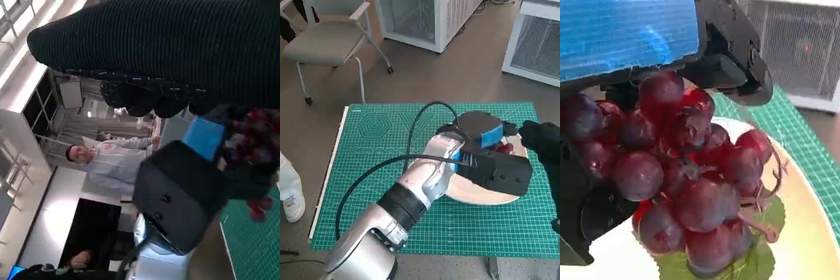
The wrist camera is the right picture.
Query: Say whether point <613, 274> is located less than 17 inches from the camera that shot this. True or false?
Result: True.
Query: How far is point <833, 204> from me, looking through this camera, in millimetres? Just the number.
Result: 313
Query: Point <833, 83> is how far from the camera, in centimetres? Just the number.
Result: 159.5
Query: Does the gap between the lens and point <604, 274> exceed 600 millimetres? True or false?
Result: False.
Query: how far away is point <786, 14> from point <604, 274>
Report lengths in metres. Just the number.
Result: 1.381
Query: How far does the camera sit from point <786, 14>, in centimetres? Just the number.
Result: 138.3
